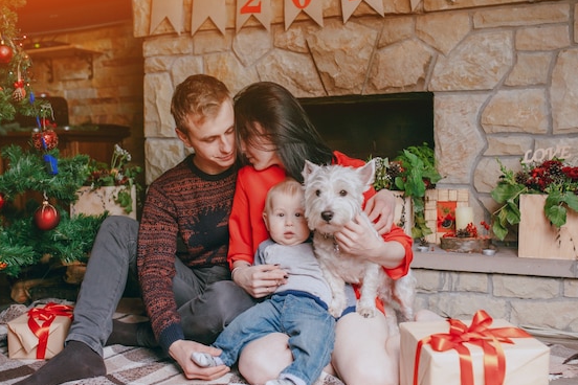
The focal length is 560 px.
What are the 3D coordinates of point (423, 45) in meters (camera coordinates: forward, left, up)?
(2.63, -0.63, 0.68)

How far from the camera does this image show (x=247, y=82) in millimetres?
2945

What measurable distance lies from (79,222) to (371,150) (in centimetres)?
165

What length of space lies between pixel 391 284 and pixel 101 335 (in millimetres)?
956

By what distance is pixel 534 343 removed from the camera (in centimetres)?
136

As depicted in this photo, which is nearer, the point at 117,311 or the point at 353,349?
the point at 353,349

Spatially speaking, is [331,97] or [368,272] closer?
[368,272]

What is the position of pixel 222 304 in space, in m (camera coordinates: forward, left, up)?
(1.76, 0.21, -0.36)

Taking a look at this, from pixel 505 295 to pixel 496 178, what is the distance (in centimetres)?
55

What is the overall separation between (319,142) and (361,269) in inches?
18.5

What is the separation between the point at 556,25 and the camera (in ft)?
8.03

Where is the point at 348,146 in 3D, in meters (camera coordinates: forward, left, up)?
(3.24, -0.34, 0.26)

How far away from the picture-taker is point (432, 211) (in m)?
2.67

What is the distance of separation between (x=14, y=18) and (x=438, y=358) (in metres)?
2.00

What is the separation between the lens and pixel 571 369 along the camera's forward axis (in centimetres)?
184

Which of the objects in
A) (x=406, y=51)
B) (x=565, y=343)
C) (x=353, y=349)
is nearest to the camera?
(x=353, y=349)

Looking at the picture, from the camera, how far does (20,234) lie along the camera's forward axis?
2.21m

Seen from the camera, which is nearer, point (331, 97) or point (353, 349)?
point (353, 349)

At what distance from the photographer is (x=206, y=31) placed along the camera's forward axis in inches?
117

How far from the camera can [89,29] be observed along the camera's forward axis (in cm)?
448

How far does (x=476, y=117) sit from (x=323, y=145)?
99 cm

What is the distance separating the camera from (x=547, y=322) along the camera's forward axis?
229 centimetres

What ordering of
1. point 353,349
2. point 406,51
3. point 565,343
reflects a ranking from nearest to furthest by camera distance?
point 353,349 < point 565,343 < point 406,51
